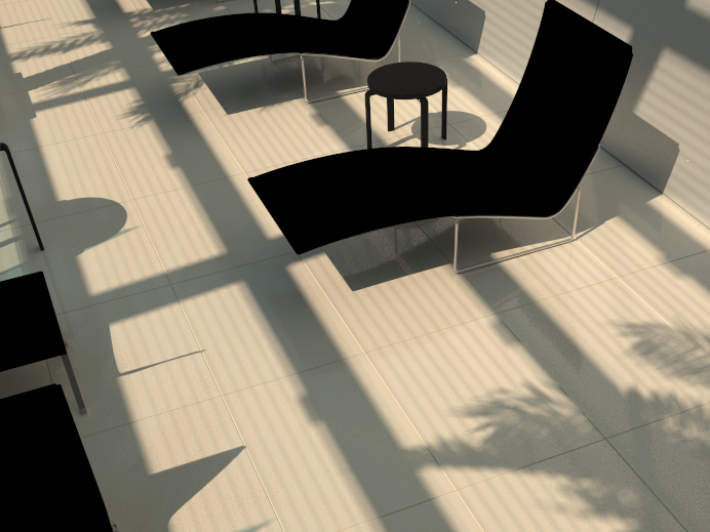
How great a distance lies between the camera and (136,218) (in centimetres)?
630

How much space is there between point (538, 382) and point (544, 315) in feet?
1.95

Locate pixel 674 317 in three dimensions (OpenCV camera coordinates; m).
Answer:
(1.81, 0.29, 5.08)

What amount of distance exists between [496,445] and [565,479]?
39 centimetres

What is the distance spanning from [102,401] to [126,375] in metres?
0.23

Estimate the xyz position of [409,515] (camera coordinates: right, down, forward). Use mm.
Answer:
(251, 1127, 3968)

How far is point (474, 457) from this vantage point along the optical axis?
4.25 meters

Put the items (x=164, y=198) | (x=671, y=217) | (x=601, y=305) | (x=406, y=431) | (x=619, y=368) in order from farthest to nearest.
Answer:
(x=164, y=198), (x=671, y=217), (x=601, y=305), (x=619, y=368), (x=406, y=431)

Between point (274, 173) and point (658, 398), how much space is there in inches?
105

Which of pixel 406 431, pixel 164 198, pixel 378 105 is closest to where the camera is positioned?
pixel 406 431

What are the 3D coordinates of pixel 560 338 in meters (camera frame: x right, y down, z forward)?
(1.14, 0.40, 4.98)

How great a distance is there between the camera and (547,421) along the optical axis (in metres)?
4.43

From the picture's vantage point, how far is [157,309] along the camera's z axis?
5418 millimetres

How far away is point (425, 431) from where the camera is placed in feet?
14.5

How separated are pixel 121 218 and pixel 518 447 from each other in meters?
3.34

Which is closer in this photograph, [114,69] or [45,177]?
[45,177]

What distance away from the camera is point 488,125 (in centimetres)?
716

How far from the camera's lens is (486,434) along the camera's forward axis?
4.38 metres

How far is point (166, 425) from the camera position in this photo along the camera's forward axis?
4.56m

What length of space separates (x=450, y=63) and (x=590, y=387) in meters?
4.25

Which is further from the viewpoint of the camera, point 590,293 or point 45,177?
point 45,177

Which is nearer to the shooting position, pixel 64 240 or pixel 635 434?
pixel 635 434

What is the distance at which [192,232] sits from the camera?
6.12 meters
